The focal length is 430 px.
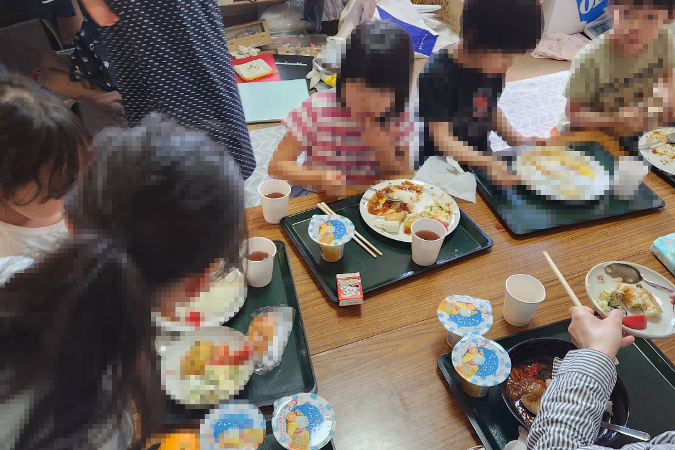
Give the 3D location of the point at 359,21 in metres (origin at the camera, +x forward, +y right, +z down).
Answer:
(3.07, 0.15, -1.45)

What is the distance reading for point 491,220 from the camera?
1221 mm

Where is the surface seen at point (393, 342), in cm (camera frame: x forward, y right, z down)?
(91, 12, 25)

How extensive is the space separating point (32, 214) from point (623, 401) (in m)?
1.23

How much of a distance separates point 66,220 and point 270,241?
0.59 metres

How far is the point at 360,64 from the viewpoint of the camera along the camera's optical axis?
123cm

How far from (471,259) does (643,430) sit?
0.48 meters

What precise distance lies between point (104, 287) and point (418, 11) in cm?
293

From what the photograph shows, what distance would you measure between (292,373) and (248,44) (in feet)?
9.84

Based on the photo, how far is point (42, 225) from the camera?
95 centimetres

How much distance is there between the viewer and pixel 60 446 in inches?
17.6

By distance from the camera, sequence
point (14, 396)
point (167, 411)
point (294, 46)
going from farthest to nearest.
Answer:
1. point (294, 46)
2. point (167, 411)
3. point (14, 396)

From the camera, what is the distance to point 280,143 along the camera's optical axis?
59.9 inches

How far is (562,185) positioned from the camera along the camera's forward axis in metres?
1.30

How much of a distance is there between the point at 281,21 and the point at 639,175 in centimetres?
304

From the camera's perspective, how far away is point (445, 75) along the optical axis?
5.04ft

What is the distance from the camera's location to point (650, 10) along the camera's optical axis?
1.39 m

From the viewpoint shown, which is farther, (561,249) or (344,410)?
(561,249)

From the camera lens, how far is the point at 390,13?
2.79 m

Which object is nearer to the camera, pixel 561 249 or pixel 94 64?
pixel 561 249

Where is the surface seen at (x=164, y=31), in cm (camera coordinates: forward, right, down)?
(125, -50, -56)

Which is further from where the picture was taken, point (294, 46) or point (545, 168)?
point (294, 46)

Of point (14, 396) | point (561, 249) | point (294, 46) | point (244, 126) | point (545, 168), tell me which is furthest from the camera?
point (294, 46)
